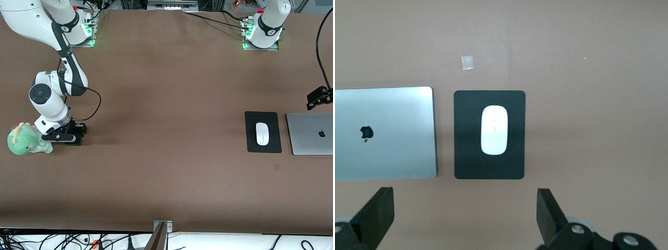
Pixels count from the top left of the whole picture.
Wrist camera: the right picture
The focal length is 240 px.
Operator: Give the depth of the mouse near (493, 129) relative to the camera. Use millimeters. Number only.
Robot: 561
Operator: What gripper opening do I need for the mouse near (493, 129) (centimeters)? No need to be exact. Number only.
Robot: 6
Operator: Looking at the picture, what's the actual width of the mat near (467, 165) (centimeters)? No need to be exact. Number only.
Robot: 16
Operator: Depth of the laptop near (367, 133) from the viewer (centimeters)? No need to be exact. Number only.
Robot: 56
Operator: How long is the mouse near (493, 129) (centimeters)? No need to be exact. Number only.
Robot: 11
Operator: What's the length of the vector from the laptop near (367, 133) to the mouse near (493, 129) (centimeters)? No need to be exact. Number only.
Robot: 29
